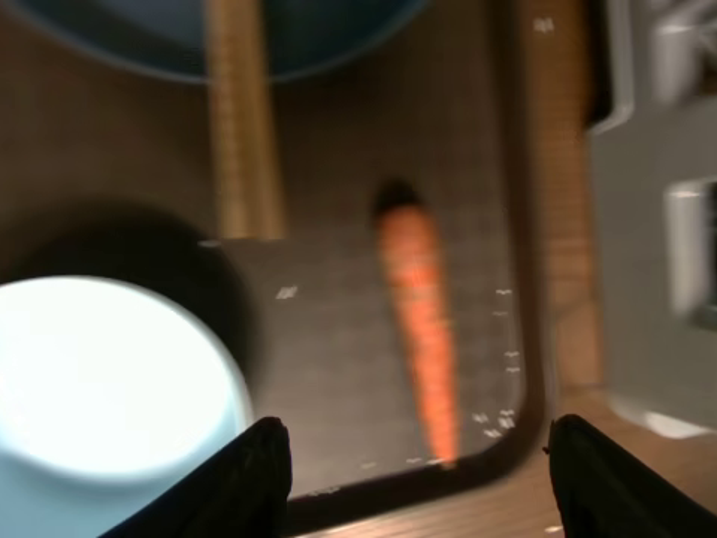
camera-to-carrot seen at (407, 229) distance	217 mm
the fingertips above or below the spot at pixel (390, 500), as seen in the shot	above
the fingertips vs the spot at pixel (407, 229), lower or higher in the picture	lower
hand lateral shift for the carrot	3 mm left
